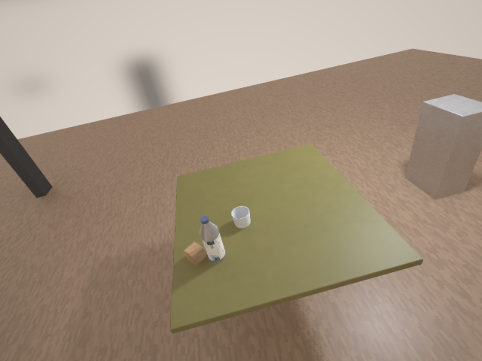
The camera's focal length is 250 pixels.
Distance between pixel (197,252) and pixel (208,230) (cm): 13 centimeters
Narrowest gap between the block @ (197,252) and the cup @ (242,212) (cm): 18 centimeters
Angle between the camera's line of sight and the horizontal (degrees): 34 deg
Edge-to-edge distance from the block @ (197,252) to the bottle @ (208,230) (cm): 1 centimeter
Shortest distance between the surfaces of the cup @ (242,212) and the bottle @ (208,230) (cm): 12 centimeters
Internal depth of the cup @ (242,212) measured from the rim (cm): 6 centimeters
